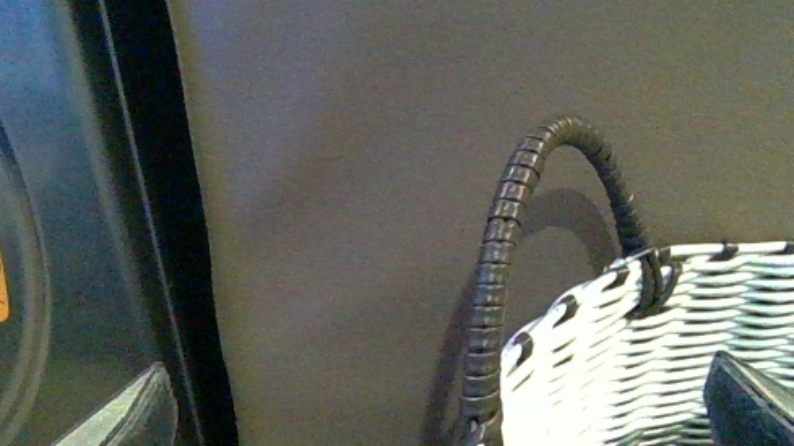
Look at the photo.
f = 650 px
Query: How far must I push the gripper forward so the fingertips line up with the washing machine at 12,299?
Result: 19.0 centimeters
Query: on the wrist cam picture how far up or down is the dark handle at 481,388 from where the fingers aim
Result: 7.0 centimeters down
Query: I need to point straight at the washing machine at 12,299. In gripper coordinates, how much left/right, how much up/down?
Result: 19.3 centimeters to the left / 12.6 centimeters down
